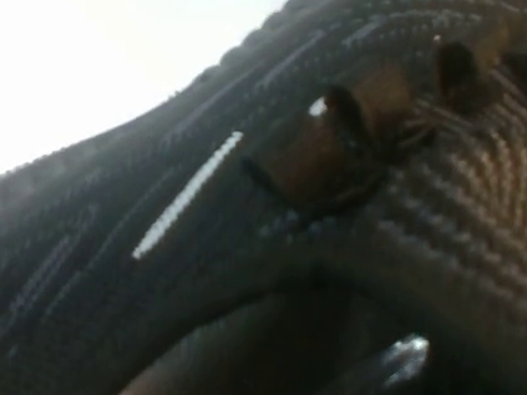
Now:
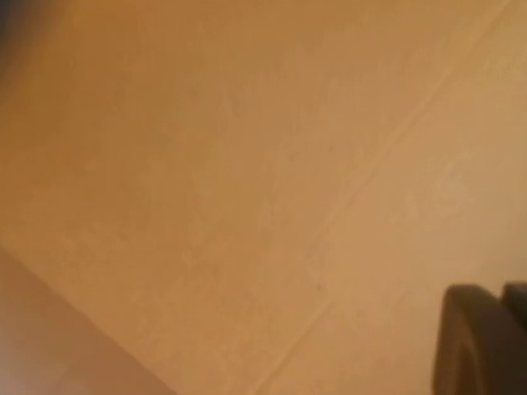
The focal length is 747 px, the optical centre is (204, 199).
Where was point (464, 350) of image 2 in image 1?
on the gripper
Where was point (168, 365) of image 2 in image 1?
out of view
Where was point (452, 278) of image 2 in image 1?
out of view
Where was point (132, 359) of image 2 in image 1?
out of view
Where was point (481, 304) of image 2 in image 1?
on the gripper
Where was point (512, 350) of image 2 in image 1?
on the gripper
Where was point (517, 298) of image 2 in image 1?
on the gripper
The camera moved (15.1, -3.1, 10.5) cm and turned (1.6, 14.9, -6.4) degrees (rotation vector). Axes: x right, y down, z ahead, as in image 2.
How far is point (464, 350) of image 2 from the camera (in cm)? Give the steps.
Match in image 1: it moves with the camera, so can't triangulate
Depth by eye ≈ 9.7 cm
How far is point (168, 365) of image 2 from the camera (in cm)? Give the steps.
Match in image 1: out of view, so can't triangulate
Depth by eye ≈ 23.8 cm
